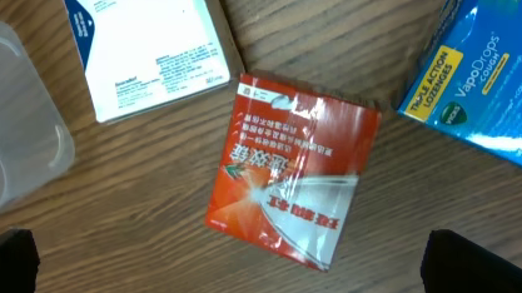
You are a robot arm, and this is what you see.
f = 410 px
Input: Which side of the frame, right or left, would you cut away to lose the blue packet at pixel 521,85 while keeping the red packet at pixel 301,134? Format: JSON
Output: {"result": "right"}
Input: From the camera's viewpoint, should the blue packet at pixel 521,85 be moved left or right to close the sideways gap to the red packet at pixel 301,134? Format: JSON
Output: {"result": "left"}
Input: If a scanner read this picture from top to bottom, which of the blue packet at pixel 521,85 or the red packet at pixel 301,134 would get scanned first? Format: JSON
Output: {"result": "the blue packet"}
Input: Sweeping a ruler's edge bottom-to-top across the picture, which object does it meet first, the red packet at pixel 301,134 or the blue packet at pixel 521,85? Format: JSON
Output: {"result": "the red packet"}
